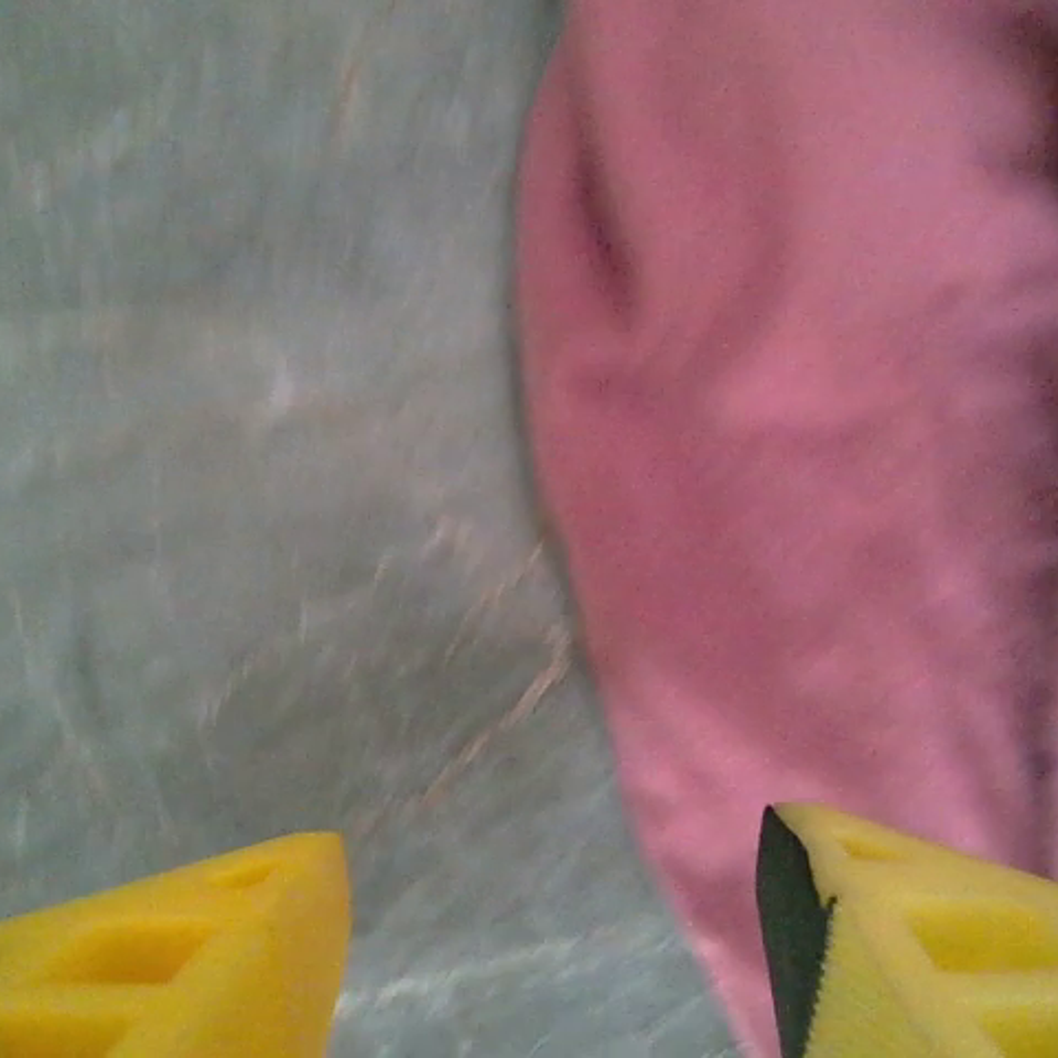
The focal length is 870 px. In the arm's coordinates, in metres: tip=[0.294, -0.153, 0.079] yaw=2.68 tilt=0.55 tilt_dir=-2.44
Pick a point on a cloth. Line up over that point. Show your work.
Cloth: at (838, 441)
Spot straight below the gripper: (468, 739)
Error right in the image ≈ 0.073 m
Error up in the image ≈ 0.055 m
Image right, in the arm's axes = (cos(yaw), sin(yaw)) = (cos(2.68), sin(2.68)) = (-0.895, 0.445)
Image up, in the arm's axes = (-sin(yaw), cos(yaw)) = (-0.445, -0.895)
Move = error right × image right + error up × image up = 0.073 × (-0.895, 0.445) + 0.055 × (-0.445, -0.895) = (-0.090, -0.017) m
Goal = tip + move = (0.294, -0.153) + (-0.090, -0.017) = (0.204, -0.170) m
Distance to move = √((-0.090)² + (-0.017)²) = 0.092 m
Lined up before the move (within 0.02 m)? 0.092 ≥ 0.02, so no
